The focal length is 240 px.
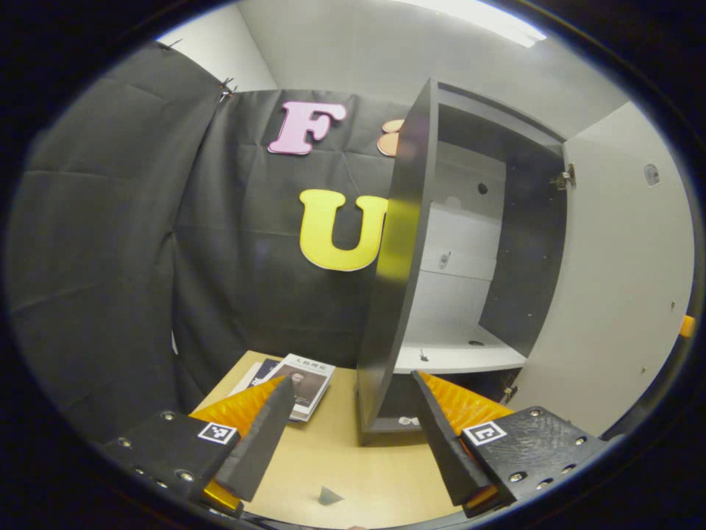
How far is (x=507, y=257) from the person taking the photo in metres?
0.60

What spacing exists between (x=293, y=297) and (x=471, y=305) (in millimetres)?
616

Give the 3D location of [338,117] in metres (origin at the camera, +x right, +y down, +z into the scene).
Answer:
(-0.060, -0.724, 0.827)

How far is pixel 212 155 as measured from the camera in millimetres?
739

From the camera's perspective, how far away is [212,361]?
2.672 ft

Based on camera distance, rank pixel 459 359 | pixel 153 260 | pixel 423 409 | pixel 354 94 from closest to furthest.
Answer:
pixel 423 409 → pixel 459 359 → pixel 153 260 → pixel 354 94

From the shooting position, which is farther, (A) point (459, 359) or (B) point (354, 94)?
(B) point (354, 94)

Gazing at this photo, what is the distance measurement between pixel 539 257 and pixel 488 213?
250 mm

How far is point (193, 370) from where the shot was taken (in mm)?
792

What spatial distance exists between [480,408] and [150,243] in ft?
3.10

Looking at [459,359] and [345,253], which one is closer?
[459,359]

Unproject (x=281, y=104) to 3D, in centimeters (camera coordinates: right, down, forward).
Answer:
(-32.6, -83.9, 79.9)

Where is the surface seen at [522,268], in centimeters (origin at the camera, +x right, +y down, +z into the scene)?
(46.6, 0.8, 52.4)

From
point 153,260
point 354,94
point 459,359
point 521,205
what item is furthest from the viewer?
point 354,94

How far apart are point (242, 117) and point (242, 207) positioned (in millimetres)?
509

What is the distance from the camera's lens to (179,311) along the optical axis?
2.532 ft

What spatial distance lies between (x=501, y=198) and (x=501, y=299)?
1.227 feet

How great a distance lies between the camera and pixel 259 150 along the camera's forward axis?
78.5 centimetres

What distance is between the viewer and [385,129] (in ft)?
2.81

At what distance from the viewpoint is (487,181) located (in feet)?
2.06

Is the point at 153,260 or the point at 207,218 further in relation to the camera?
the point at 207,218

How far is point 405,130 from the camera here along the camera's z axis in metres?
0.52

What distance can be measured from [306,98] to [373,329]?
3.724 ft
